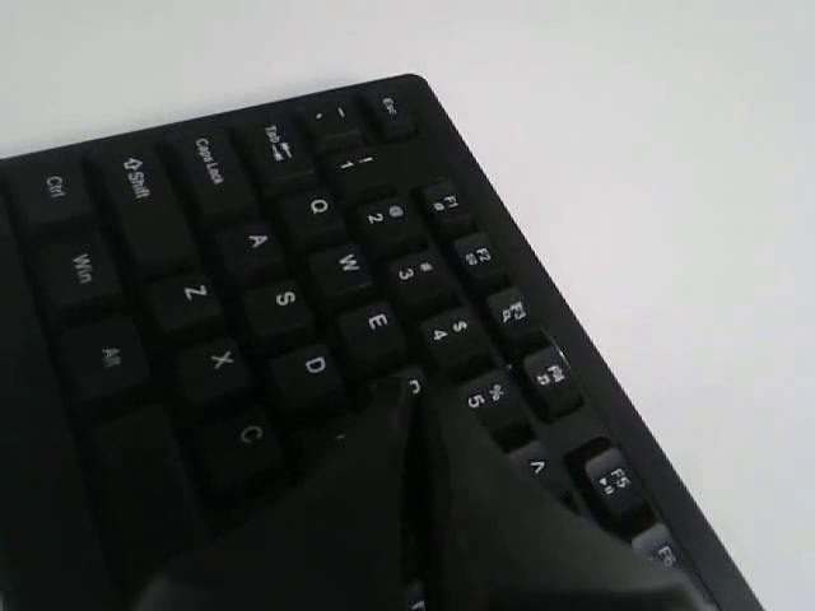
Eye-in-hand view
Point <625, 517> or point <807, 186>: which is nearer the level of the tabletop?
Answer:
Point <807, 186>.
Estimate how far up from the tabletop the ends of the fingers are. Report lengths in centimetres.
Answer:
About 4.4cm.
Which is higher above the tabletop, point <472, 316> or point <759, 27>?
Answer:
Point <472, 316>.
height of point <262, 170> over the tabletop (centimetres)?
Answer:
About 1.8cm.
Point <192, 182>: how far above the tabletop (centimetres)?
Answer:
About 1.7cm.
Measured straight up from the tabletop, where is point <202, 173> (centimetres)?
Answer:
About 1.7cm.
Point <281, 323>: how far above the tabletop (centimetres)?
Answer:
About 1.8cm.
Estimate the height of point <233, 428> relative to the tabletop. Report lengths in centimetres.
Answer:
About 1.8cm.
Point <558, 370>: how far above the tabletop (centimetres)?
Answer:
About 2.1cm.
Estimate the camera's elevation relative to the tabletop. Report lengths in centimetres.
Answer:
About 16.1cm.
